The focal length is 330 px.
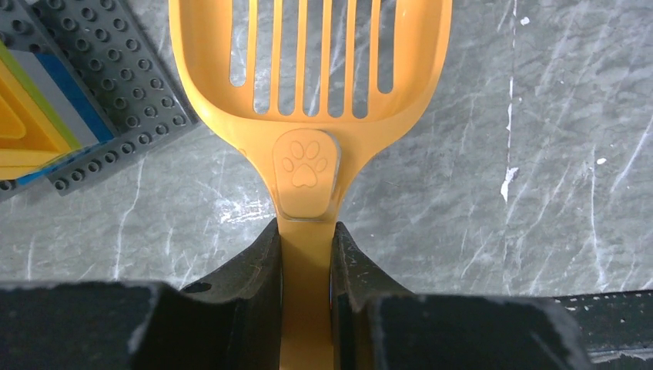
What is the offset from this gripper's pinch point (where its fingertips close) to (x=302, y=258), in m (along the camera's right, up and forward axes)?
(-0.002, -0.008, -0.029)

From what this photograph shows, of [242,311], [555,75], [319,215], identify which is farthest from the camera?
[555,75]

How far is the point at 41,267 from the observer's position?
31.1 cm

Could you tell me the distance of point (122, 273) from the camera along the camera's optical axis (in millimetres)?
314

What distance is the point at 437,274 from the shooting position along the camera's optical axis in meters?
0.32

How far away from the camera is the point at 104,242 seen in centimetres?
30.6

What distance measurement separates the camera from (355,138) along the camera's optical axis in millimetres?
121

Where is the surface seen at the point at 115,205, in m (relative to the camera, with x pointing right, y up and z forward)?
(-0.189, -0.017, 0.298)

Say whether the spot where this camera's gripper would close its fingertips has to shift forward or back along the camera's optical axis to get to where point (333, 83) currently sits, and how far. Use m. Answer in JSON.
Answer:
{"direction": "forward", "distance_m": 0.124}

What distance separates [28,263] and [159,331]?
0.38 m

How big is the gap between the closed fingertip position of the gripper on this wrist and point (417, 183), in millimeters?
173

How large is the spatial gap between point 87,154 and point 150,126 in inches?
2.21

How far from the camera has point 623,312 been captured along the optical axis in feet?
1.08

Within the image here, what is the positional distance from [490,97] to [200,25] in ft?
0.79

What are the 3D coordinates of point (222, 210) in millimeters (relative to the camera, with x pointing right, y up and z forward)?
(-93, -21, 301)

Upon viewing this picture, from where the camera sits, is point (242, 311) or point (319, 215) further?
point (319, 215)

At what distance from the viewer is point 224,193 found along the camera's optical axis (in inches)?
11.68

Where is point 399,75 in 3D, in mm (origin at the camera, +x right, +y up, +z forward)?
(33, 49, 146)

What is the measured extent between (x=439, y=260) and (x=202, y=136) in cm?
24.4

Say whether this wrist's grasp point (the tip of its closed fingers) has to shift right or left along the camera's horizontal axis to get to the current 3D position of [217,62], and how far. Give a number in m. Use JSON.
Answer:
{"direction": "left", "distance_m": 0.039}

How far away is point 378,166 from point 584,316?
0.26m

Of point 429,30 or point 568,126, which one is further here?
point 568,126

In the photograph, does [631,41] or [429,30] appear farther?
[631,41]

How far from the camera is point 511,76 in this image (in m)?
0.28

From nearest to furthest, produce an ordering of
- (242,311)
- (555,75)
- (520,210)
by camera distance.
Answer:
(242,311)
(555,75)
(520,210)

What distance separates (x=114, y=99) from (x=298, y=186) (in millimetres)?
221

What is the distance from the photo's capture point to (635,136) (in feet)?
0.95
